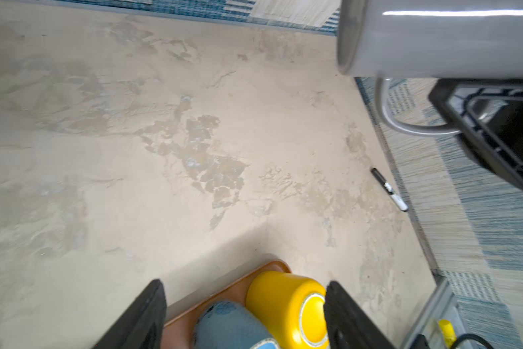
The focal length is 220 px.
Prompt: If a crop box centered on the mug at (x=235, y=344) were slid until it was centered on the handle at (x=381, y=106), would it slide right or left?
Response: Right

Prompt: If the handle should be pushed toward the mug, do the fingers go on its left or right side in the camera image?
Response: Right

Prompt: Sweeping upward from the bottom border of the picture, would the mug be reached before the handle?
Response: Yes

